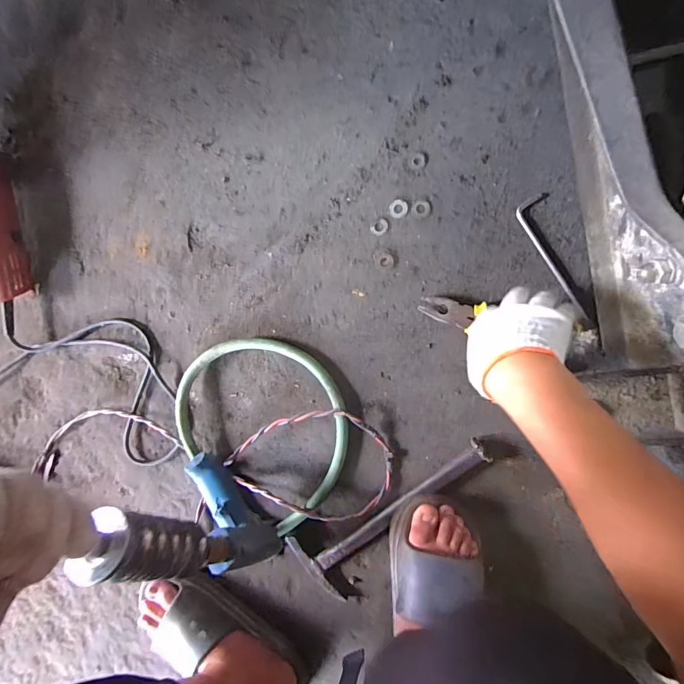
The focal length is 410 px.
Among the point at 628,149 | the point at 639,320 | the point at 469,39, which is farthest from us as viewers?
the point at 469,39

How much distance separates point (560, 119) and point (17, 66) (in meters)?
0.765

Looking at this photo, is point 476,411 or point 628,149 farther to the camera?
point 476,411

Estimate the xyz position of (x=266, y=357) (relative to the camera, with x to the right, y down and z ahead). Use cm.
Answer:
(-10.9, 2.2, 59.1)

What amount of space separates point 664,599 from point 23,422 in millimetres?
833

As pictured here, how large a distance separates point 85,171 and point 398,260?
47.2cm

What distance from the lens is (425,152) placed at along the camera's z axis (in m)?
0.535

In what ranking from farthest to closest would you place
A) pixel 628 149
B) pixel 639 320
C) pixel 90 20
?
pixel 90 20, pixel 639 320, pixel 628 149

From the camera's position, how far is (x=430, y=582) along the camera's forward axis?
20.13 inches

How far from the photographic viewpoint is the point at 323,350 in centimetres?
57.7

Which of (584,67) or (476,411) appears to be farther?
(476,411)

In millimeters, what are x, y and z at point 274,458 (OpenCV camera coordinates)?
(-98, 170, 601)

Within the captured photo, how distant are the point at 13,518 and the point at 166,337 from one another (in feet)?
1.385

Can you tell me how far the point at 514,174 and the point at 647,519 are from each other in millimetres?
408

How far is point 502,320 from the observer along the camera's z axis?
41.9cm

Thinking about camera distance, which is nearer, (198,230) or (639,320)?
(639,320)

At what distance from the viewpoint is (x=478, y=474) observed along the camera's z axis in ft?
1.813

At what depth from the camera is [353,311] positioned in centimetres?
56.8

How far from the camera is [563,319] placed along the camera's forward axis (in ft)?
1.306

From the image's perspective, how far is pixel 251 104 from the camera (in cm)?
56.1

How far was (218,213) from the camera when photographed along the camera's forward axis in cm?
57.9

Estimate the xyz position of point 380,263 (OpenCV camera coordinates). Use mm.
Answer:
(51, -106, 555)

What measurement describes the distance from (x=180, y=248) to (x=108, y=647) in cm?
65.3
